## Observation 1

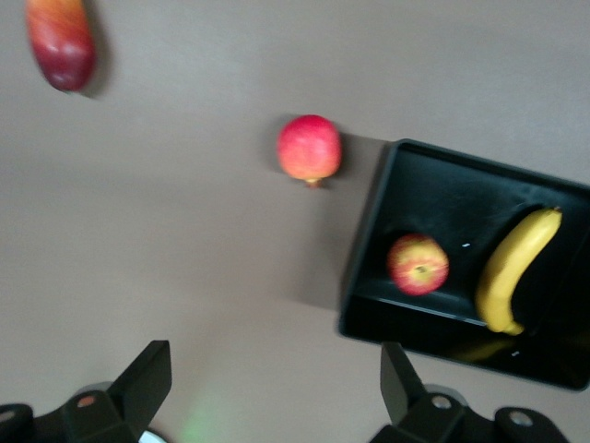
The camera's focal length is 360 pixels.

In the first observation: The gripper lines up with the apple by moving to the right.
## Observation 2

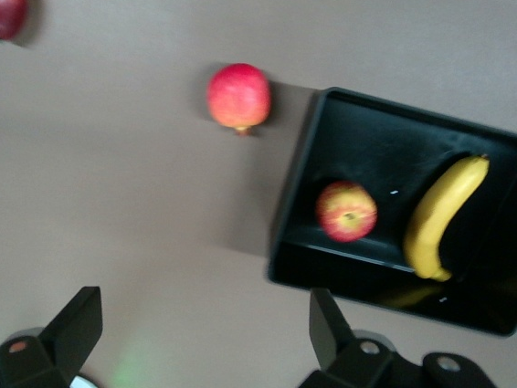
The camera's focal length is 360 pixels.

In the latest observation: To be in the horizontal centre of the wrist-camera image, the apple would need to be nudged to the left.
